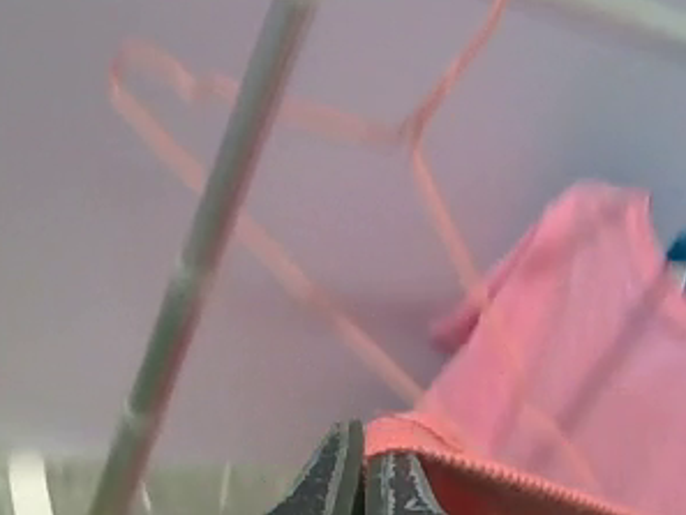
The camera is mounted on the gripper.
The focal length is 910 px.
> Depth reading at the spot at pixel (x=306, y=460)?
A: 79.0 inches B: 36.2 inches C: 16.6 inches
B
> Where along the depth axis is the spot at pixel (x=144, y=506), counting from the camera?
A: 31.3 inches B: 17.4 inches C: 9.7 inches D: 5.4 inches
A
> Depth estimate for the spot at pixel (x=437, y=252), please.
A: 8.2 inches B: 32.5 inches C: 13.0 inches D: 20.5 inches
B
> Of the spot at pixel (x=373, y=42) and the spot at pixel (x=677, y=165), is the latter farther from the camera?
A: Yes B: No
A
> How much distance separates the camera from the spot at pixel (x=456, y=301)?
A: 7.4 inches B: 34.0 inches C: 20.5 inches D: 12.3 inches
B
